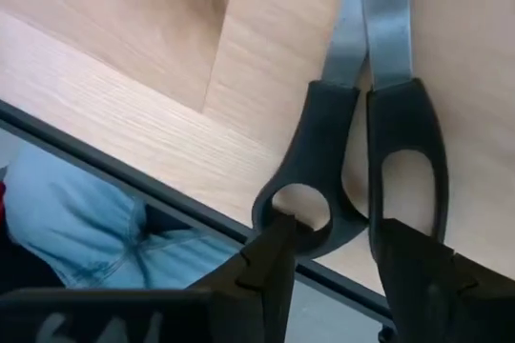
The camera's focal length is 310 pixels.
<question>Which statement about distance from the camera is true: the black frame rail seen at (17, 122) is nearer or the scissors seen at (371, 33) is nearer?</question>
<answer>the scissors is nearer</answer>
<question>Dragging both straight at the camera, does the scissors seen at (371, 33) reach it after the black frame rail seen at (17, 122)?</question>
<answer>no</answer>
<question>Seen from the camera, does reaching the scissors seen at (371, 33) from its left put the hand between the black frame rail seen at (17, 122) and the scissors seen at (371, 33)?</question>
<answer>yes</answer>
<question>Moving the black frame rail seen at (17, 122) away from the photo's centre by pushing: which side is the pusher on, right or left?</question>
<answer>right</answer>
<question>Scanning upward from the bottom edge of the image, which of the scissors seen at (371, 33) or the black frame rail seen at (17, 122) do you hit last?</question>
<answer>the scissors</answer>
